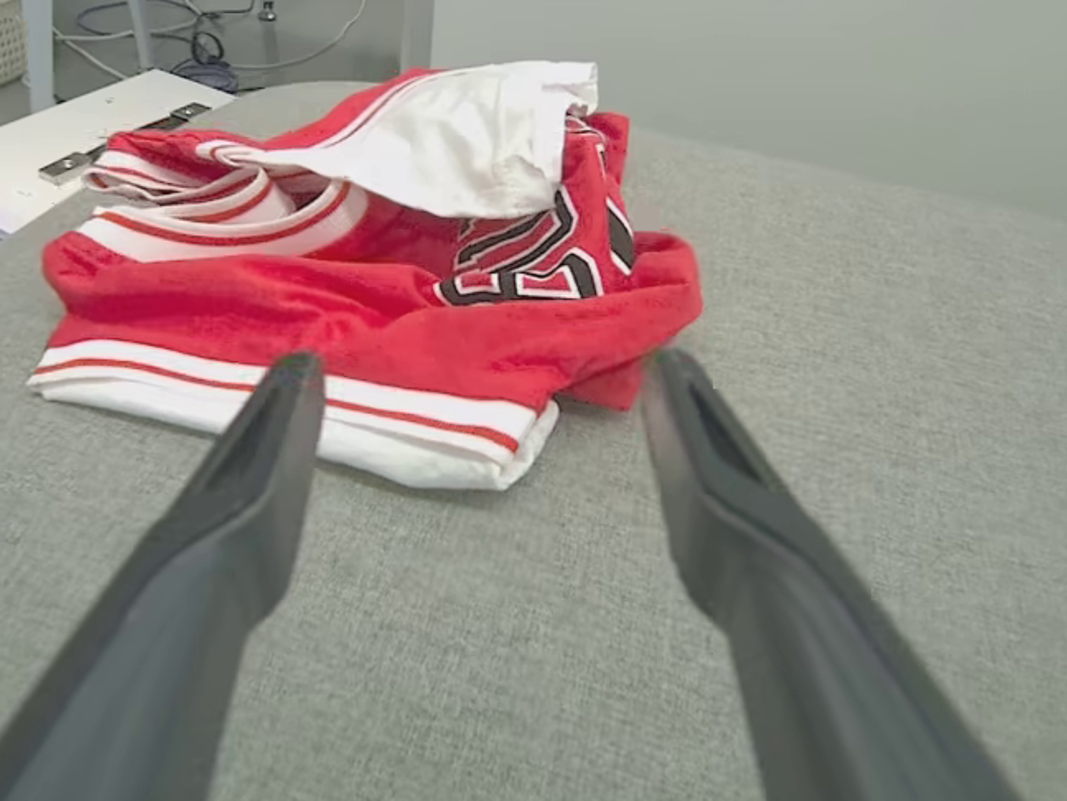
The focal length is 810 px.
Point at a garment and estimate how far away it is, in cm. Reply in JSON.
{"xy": [468, 318], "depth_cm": 24.3}
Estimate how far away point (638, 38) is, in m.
0.667
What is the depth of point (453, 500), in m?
0.232
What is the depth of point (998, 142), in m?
0.614
